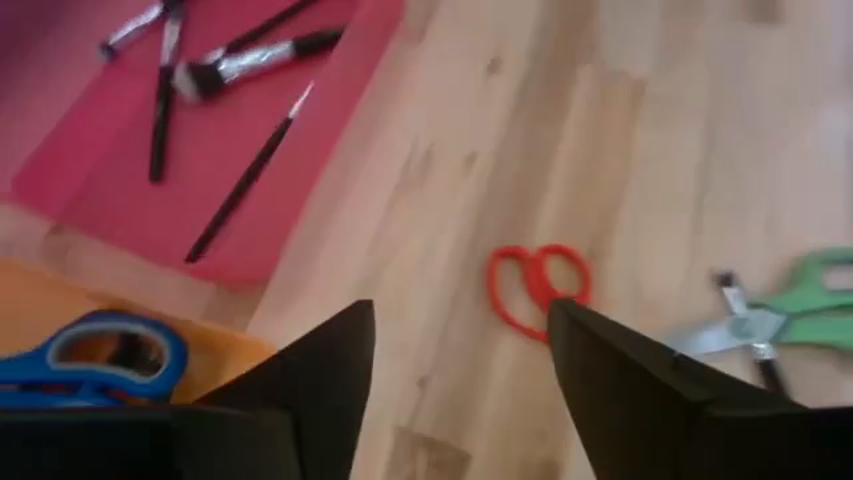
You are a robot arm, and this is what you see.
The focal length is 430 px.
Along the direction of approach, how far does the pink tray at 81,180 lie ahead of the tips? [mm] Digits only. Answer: 153
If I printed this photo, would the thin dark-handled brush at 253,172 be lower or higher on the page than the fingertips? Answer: Higher.
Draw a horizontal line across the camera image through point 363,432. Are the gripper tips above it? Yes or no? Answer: Yes.
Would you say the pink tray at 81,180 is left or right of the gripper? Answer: left
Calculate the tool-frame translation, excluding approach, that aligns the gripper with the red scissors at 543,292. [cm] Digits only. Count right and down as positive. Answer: [+5.1, +4.9]
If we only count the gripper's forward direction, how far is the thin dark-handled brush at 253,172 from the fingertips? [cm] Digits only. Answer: 16.3
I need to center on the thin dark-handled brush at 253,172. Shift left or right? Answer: left
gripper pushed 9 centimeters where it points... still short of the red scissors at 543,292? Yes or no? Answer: Yes.
